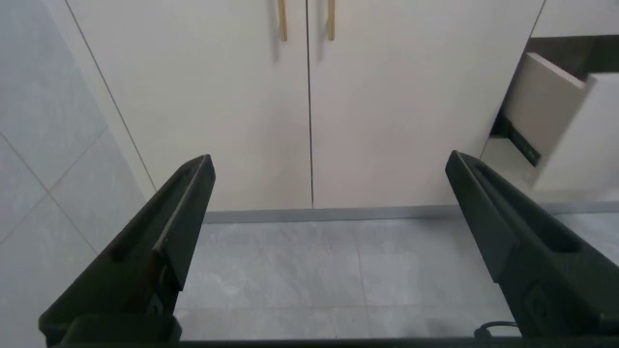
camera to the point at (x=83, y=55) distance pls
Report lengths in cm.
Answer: 58.8 centimeters
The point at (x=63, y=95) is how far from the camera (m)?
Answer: 0.559 meters
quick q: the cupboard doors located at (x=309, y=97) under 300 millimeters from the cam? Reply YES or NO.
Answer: NO
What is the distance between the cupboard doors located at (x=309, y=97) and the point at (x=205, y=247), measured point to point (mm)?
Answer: 563 millimeters
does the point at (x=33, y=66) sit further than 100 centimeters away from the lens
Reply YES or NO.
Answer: NO
